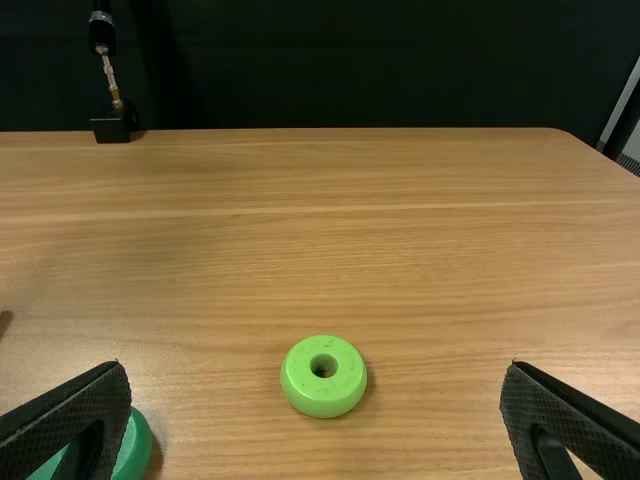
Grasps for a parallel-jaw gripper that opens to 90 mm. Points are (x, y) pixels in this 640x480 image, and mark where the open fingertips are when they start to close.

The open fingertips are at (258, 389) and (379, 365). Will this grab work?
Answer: Yes

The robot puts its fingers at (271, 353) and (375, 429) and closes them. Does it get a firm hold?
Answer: Yes

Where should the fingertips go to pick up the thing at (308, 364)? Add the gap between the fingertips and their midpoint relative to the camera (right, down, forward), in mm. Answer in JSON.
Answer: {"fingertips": [[265, 377], [381, 387]], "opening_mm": 74, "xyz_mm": [6, 90, 248]}

